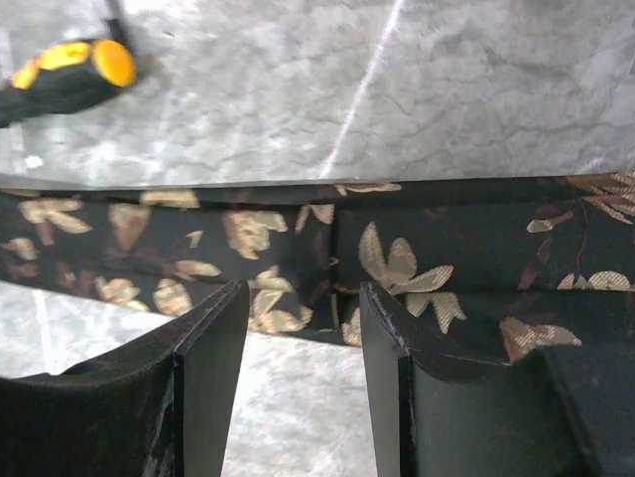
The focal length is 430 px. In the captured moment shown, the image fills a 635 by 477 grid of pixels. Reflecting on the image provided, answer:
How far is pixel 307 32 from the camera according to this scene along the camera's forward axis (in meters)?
0.160

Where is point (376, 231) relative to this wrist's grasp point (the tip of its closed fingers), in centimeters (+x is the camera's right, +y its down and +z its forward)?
(2.8, -2.1, 1.8)

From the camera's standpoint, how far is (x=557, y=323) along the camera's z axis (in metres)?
0.153

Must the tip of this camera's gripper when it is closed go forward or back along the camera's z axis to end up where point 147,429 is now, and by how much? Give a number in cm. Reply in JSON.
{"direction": "back", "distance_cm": 8.6}

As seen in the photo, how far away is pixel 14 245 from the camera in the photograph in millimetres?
217

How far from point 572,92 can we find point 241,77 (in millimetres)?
120

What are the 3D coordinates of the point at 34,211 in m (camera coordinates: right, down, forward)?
(-0.135, -0.013, 0.204)

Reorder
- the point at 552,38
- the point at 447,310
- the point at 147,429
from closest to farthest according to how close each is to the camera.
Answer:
the point at 147,429 → the point at 552,38 → the point at 447,310

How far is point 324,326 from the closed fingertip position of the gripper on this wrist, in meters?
0.039

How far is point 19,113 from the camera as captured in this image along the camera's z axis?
18.8 cm

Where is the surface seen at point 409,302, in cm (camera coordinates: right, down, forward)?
(3.6, 2.5, 17.0)

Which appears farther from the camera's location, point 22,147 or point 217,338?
point 22,147

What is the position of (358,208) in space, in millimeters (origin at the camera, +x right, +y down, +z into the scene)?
(16, -12, 168)

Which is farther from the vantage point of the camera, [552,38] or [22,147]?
[22,147]

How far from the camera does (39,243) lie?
0.211 metres

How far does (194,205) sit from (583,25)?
0.512 ft

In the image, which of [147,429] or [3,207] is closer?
[147,429]

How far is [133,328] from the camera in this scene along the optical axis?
8.57 inches

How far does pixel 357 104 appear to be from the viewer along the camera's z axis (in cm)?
16.0

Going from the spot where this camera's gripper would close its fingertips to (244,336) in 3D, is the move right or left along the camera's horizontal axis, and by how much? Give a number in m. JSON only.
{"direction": "left", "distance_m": 0.019}

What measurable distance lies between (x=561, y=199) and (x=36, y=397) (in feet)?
0.507

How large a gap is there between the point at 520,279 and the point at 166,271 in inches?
5.93

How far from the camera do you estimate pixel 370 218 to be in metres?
0.167

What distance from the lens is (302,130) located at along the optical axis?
169 millimetres

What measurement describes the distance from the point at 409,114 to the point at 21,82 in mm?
159

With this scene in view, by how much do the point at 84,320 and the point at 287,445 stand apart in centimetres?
12.4

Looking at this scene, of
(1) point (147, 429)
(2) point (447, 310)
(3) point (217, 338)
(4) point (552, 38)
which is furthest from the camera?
(2) point (447, 310)
